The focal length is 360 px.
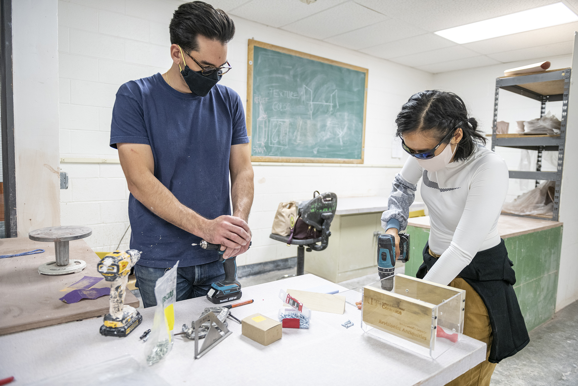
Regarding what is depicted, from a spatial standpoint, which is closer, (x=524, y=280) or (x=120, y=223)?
(x=524, y=280)

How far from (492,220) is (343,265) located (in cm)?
242

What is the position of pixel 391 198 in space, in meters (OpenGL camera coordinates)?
(0.44, -0.02, -1.56)

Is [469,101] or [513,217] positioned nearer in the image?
[513,217]

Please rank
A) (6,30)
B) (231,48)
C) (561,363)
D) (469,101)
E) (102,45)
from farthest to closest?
(469,101) > (231,48) > (102,45) > (561,363) > (6,30)

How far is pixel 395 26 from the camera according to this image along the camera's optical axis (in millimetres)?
3525

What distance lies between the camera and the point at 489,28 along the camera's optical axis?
3.56 meters

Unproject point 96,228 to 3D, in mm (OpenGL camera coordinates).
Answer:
(-1523, -279, -2848)

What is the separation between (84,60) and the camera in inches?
105

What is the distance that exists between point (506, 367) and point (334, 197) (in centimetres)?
150

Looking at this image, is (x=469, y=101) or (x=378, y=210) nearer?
(x=378, y=210)

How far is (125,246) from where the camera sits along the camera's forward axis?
2.98m

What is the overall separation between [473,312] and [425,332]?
0.54 metres

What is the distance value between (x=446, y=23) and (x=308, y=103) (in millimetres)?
1523

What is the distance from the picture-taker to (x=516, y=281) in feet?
7.88

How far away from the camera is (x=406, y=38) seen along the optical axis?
3883mm

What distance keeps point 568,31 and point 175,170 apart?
4214 mm

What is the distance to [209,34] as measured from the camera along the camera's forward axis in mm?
1171

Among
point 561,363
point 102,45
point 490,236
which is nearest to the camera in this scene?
point 490,236

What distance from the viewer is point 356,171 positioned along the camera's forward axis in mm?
4512

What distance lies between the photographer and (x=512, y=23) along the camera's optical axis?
3404mm

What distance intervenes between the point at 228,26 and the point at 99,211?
2218 millimetres

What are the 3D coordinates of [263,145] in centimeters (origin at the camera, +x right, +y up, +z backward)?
(-26, 48, -369)
